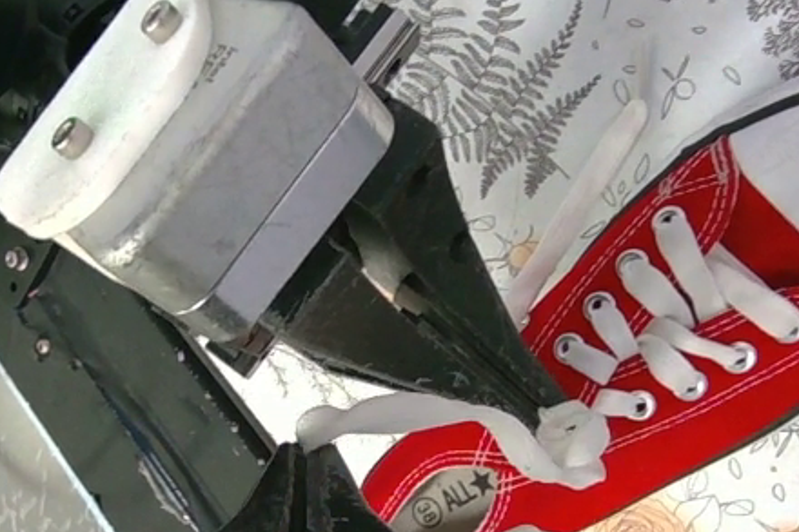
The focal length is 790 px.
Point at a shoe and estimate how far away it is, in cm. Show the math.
Position in the image: (767, 267)
Edge pixels: (607, 227), (790, 420)
Apparent size = √((790 − 607)² + (420 − 227)²) = 266 px
Physical size ≈ 8.2 cm
Depth = focal length × physical size / apparent size = 790 × 8.2 / 266 = 24.4 cm
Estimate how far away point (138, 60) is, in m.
0.107
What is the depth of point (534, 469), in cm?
23.1
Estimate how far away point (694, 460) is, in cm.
25.7
